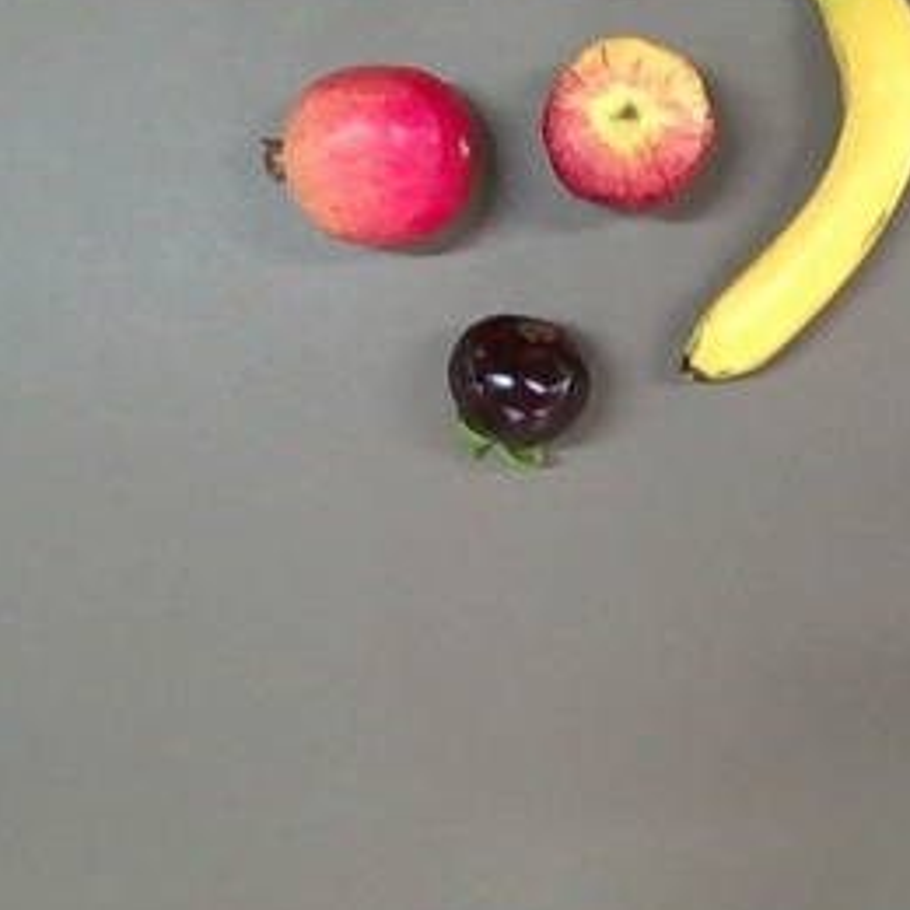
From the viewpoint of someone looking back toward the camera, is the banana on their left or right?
left
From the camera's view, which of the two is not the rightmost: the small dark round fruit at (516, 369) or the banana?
the small dark round fruit
